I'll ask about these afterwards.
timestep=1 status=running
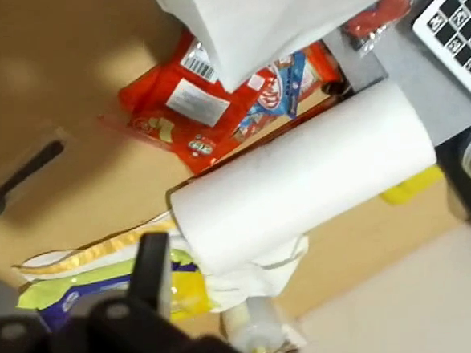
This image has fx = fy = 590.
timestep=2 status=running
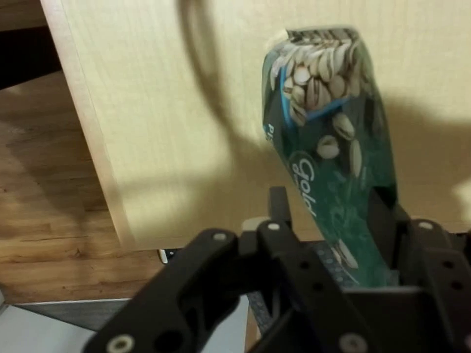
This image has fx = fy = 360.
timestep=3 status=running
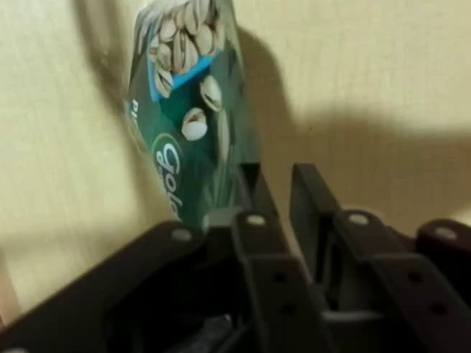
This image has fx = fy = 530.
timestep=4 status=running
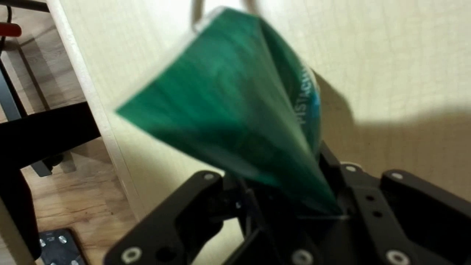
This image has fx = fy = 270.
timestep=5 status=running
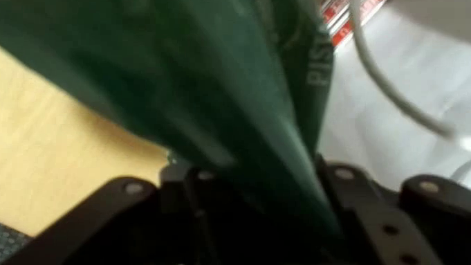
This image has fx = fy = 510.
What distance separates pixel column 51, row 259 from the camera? 0.093 m
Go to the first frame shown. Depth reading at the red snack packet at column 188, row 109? 0.599 m
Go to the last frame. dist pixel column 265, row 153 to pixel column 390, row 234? 0.028 m
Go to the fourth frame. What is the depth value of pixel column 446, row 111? 0.209 m
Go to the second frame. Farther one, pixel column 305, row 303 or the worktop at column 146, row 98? the worktop at column 146, row 98
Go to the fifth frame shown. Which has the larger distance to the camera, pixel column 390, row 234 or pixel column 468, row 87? pixel column 468, row 87
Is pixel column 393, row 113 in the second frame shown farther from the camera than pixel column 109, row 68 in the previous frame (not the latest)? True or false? true
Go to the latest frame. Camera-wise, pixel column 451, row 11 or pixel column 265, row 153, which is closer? pixel column 265, row 153
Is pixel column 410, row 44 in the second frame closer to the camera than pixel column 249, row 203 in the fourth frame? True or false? false
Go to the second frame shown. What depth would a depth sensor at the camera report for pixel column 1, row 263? 1.532 m
